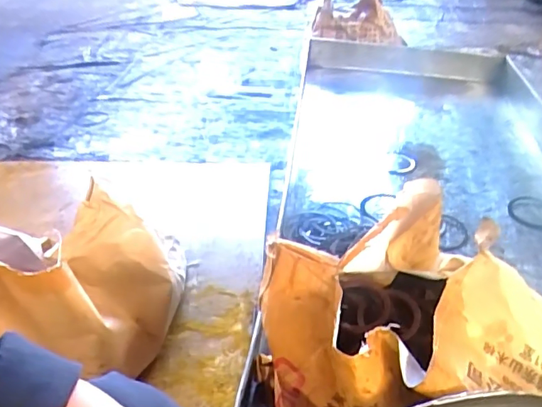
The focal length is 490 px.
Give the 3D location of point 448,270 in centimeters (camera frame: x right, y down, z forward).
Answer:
(22.6, 8.5, 61.2)

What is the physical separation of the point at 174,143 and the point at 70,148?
1.124 ft

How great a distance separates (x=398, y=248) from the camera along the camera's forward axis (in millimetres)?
706

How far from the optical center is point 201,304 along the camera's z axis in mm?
1065

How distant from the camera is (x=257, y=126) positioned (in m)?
1.667

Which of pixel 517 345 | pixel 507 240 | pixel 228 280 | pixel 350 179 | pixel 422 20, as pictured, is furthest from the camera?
pixel 422 20

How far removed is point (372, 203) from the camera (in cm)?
107.1

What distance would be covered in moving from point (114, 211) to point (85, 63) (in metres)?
1.810

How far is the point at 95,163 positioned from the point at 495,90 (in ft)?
4.213

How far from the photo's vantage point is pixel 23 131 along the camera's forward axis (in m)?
1.831

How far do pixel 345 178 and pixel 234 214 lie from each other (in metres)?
0.405

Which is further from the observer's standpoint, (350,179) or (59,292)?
(350,179)

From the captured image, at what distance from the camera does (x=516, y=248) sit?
986mm

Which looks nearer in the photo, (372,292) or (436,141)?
(372,292)

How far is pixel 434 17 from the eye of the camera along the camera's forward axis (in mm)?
2445

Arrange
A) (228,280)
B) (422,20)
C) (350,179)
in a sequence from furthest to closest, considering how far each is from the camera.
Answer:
(422,20)
(350,179)
(228,280)

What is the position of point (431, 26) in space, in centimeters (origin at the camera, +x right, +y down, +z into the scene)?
(78.5, -86.4, 237.0)

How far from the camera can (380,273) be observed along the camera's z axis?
28.40 inches

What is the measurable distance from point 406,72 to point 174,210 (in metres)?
0.921

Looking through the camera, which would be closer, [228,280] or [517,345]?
[517,345]

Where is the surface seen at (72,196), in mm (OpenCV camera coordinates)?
(-548, -19, 1402)

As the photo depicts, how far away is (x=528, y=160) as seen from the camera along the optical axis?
1.231 m

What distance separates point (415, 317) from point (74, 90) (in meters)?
1.861
